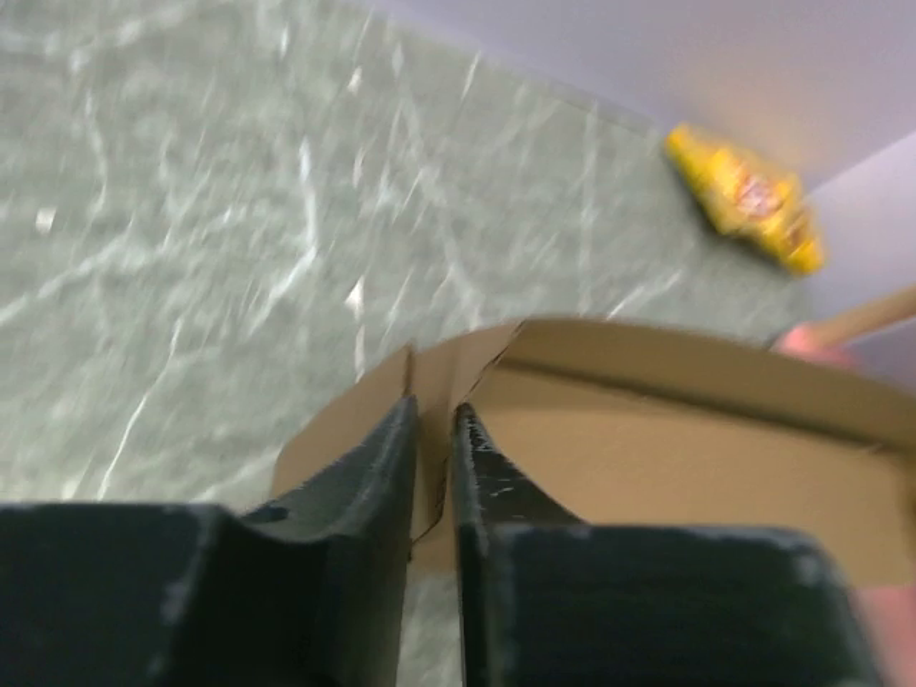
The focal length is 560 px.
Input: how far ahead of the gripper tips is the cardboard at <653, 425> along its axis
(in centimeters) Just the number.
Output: 3
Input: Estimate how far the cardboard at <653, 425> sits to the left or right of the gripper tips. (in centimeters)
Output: right 8
